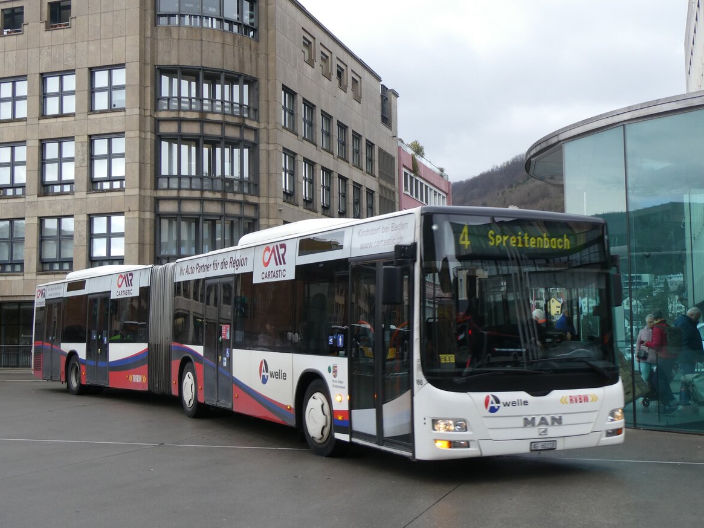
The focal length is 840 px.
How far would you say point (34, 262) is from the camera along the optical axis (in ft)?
116

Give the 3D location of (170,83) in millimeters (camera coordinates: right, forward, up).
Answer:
(-7454, 34367, 7417)

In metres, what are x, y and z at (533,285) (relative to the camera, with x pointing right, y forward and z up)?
(1.92, 8.89, -0.23)

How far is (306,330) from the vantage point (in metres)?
11.1

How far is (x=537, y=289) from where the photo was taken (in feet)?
29.2

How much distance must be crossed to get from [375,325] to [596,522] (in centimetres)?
339

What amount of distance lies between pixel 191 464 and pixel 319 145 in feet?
105

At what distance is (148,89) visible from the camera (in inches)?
1339

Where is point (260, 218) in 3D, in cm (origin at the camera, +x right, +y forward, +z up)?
(-388, 3540, 190)

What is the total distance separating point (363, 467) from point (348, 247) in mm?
2637

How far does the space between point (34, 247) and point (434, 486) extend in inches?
1190

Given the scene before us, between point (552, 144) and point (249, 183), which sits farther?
point (249, 183)

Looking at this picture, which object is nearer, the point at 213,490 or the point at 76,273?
the point at 213,490

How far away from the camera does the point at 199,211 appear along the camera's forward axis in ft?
111

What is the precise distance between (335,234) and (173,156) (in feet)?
81.7

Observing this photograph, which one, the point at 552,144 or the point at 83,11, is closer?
the point at 552,144

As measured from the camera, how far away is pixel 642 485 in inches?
339

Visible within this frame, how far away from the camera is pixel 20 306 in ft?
120

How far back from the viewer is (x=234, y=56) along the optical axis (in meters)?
35.2

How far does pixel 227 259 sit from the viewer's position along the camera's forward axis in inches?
555

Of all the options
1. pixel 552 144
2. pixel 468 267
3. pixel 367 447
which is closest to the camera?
pixel 468 267

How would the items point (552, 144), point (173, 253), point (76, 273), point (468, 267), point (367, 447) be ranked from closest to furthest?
1. point (468, 267)
2. point (367, 447)
3. point (552, 144)
4. point (76, 273)
5. point (173, 253)

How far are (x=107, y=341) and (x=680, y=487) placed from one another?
47.5ft
